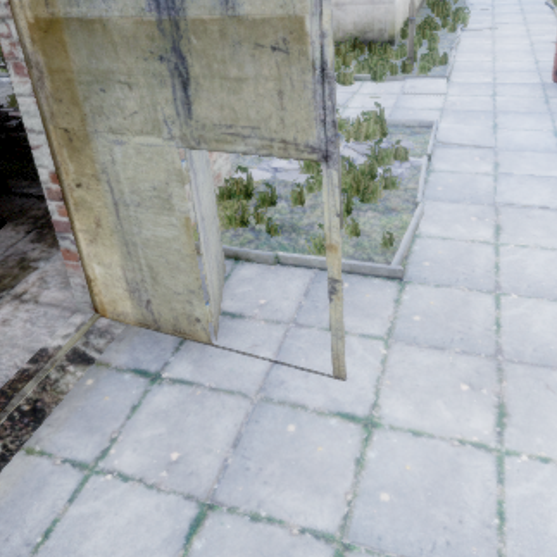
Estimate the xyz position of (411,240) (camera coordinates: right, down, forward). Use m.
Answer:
(1.65, -0.52, 6.92)

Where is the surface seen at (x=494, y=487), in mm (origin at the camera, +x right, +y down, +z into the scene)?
(1540, 1438, 4299)

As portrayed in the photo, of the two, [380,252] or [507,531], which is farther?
[380,252]

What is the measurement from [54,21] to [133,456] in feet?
11.6

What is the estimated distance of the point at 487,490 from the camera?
4283 millimetres

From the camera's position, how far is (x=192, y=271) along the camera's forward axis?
5077 mm

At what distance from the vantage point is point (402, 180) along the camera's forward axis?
8331 millimetres

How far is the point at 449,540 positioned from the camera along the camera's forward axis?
4.03m

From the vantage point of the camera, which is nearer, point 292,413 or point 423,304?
point 292,413

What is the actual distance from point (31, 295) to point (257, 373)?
2.97 meters

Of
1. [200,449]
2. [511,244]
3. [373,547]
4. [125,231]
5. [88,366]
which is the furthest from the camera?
[511,244]

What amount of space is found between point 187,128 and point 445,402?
3.14m

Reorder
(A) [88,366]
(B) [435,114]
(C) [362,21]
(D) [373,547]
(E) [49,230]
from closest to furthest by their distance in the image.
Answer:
(D) [373,547], (A) [88,366], (E) [49,230], (B) [435,114], (C) [362,21]

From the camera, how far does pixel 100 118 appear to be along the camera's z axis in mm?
4496

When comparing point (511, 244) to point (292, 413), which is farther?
point (511, 244)

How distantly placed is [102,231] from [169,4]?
2397 millimetres

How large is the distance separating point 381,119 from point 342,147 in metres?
1.18

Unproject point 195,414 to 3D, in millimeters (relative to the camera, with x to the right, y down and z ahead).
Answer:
(-717, 1118, 5050)

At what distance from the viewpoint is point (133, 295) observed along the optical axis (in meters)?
5.63

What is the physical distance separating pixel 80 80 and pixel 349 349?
11.4ft

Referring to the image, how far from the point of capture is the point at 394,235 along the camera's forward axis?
7.12m

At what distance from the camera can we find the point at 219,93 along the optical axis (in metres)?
3.89

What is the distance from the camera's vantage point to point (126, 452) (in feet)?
15.7
